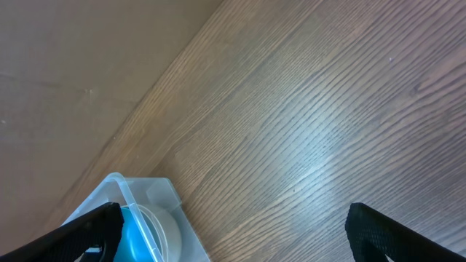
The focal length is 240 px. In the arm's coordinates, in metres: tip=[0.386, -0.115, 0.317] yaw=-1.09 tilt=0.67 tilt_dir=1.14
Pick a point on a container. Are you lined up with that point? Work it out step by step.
Container: at (148, 193)
Spot straight below the gripper: (318, 166)
Error right in the image ≈ -0.333 m
Error up in the image ≈ -0.068 m
Image right, in the arm's axes = (cos(yaw), sin(yaw)) = (cos(-1.09), sin(-1.09)) = (0.462, -0.887)
Image up, in the arm's axes = (-sin(yaw), cos(yaw)) = (0.887, 0.462)
Move = error right * image right + error up * image up = -0.333 * (0.462, -0.887) + (-0.068) * (0.887, 0.462) = (-0.214, 0.264) m
New position = tip + move = (0.386, -0.115) + (-0.214, 0.264) = (0.172, 0.149) m
Distance to move = sqrt((-0.214)^2 + 0.264^2) = 0.340 m
Lined up (within 0.02 m)? 0.340 >= 0.02, so no
